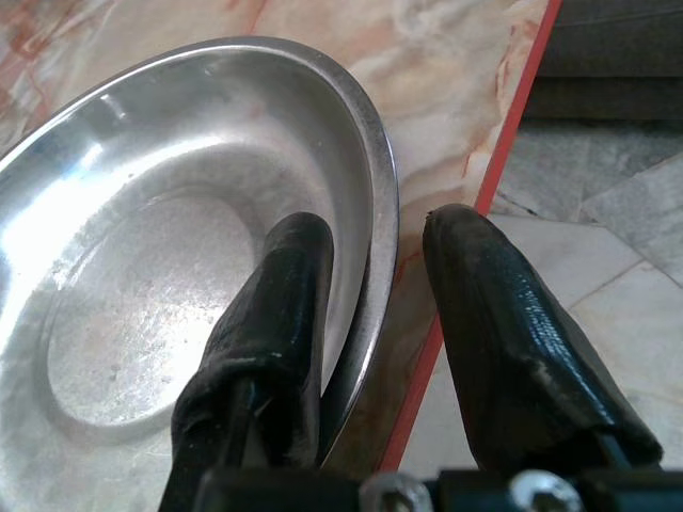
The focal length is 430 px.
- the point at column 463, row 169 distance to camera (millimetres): 142
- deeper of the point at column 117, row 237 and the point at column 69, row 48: point at column 69, row 48
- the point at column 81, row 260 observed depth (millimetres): 184
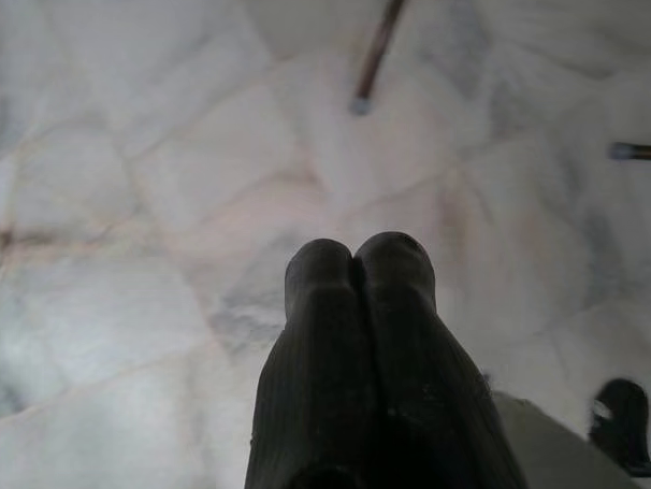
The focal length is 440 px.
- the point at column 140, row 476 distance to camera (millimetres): 585
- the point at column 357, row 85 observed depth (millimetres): 637
